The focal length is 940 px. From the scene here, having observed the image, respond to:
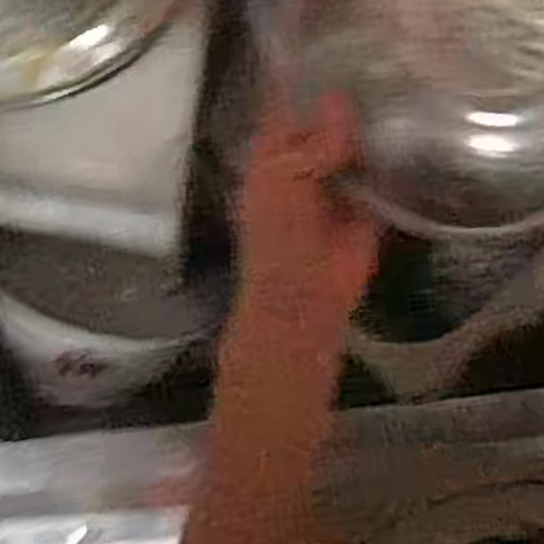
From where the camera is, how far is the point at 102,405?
2.181 feet

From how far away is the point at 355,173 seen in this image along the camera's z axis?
1.466 ft

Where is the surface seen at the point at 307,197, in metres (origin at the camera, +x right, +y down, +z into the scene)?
(0.017, -0.035, 0.443)

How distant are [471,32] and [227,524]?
256 mm

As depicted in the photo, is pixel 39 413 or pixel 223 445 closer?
pixel 223 445

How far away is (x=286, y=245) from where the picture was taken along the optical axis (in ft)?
1.461

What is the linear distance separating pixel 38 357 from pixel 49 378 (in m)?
0.016

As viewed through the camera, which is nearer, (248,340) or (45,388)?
(248,340)

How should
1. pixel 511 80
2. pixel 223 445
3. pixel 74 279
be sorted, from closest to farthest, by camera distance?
pixel 511 80 < pixel 223 445 < pixel 74 279

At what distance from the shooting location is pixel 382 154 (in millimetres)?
451

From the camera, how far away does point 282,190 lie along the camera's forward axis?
0.443 meters

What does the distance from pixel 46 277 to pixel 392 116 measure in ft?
0.997

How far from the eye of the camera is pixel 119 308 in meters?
0.656

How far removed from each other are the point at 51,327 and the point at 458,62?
355 mm

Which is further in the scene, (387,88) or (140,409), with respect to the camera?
(140,409)

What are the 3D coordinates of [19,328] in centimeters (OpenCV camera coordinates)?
(-17.1, 3.8, 64.5)

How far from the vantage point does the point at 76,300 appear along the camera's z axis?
65.1 cm

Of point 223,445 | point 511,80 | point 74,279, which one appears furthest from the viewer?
point 74,279

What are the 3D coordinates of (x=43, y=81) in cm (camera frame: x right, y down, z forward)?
(-13.6, -11.3, 55.6)

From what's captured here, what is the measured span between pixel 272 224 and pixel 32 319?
0.873ft

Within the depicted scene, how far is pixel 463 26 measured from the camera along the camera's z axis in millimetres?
417

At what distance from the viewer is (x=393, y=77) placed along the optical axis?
432 millimetres
